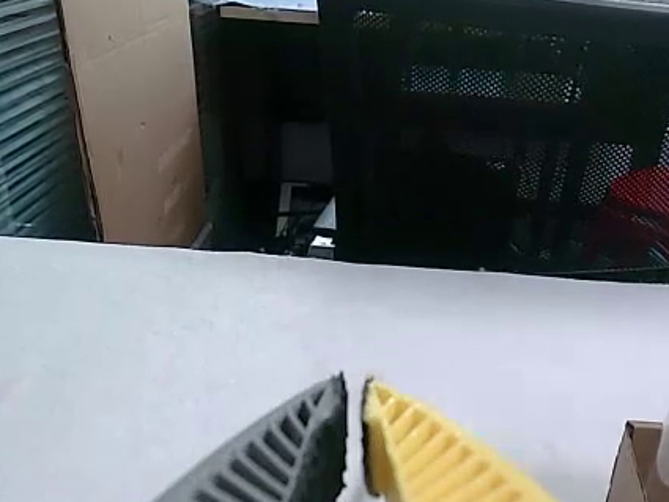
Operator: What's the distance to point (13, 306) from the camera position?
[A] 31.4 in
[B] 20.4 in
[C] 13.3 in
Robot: [B]
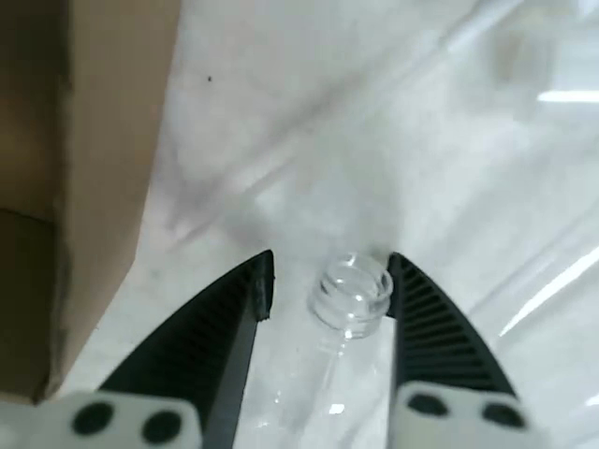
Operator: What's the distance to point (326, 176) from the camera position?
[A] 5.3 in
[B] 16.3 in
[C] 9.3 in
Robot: [A]
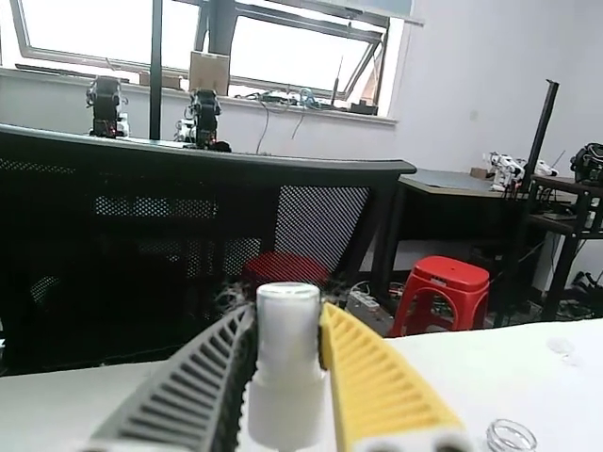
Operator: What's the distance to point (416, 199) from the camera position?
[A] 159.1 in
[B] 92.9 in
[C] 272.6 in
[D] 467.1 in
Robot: [B]
